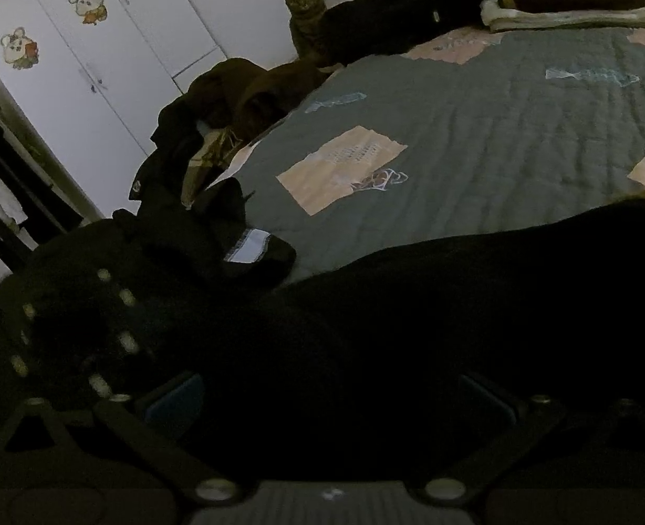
(1) What depth does the camera see the point at (7, 243) at?
Solution: 147.5 centimetres.
(2) What depth does the camera see the point at (344, 37) at?
Solution: 104.8 centimetres.
(3) What depth does the camera see the point at (113, 90) at?
Solution: 164.9 centimetres.
